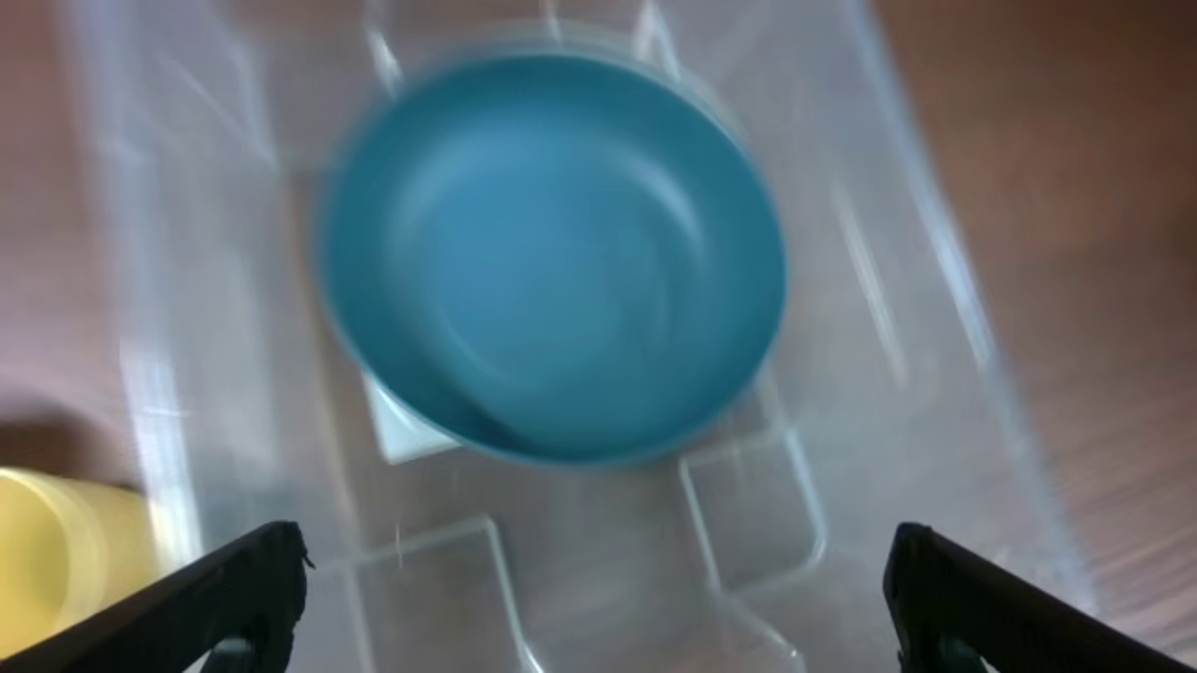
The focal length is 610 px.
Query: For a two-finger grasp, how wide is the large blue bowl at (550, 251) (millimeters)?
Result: 206 millimeters
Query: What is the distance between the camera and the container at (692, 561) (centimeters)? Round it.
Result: 31 centimeters
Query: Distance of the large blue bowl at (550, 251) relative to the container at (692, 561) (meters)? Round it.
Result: 0.17 meters
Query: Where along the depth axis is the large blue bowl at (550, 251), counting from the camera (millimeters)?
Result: 304 millimeters
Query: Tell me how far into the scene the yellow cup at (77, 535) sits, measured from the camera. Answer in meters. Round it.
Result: 0.20 meters
